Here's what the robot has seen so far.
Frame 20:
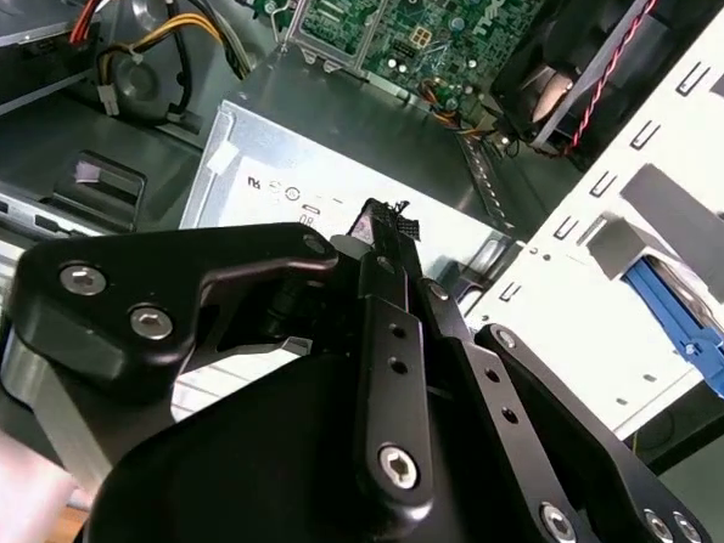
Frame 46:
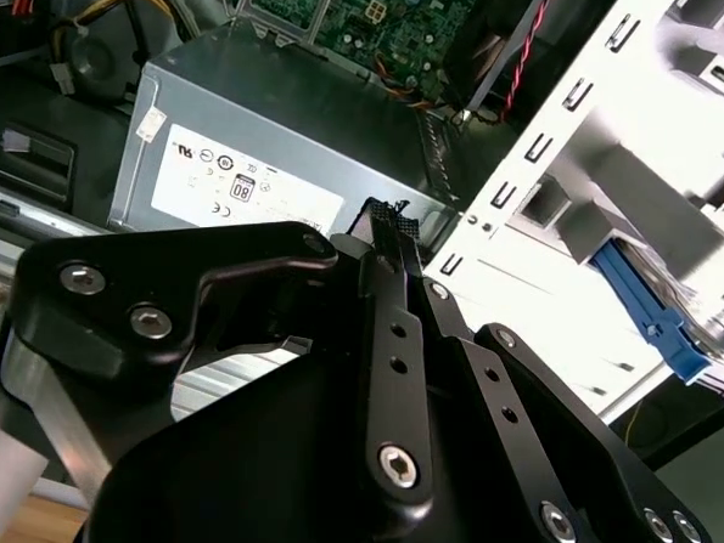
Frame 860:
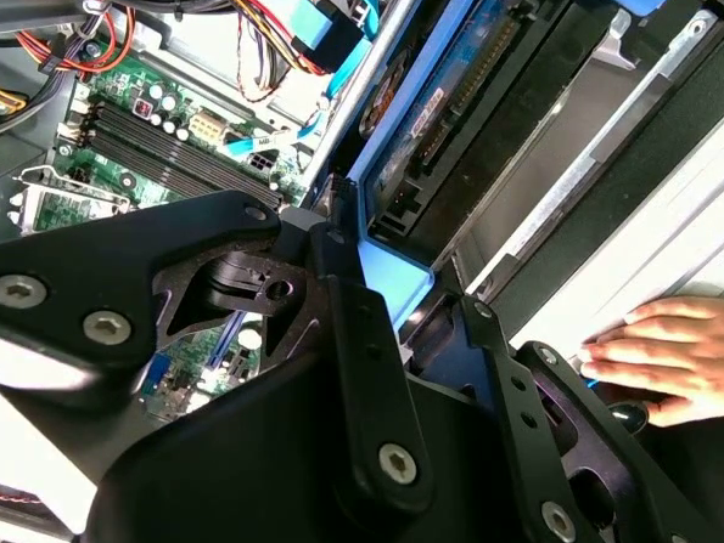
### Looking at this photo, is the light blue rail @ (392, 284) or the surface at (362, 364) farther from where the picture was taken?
The light blue rail @ (392, 284).

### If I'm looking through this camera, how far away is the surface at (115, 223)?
0.083 m.

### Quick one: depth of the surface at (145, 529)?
0.050 m.

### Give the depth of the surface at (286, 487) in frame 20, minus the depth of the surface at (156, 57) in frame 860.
-0.232 m.

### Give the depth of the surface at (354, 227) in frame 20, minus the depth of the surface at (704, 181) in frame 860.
-0.181 m.

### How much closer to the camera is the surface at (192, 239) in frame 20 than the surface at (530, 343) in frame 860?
0.029 m.

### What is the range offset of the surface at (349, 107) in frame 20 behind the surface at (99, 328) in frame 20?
0.187 m.

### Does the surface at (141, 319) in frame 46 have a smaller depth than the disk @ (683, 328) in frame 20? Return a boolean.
True

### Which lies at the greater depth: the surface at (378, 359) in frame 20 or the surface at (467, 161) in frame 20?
The surface at (467, 161) in frame 20.

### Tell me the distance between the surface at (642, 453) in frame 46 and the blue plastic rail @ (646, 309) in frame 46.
1.838 m.

